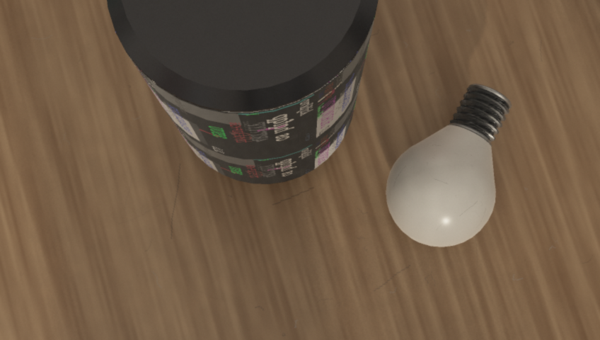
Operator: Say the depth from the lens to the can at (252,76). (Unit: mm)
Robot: 208 mm
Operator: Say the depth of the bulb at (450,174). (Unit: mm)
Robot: 290 mm
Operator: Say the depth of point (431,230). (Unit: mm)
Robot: 294 mm
